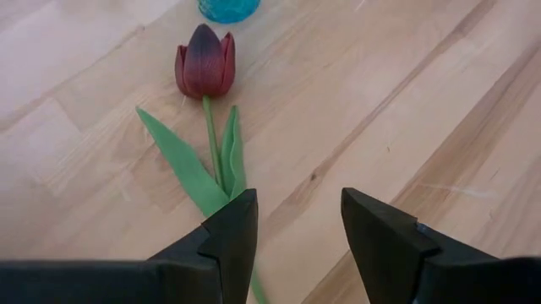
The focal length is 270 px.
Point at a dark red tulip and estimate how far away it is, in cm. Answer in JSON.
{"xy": [203, 68], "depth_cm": 17.5}
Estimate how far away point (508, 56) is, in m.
0.197
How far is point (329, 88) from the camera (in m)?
0.198
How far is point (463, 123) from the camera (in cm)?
18.2
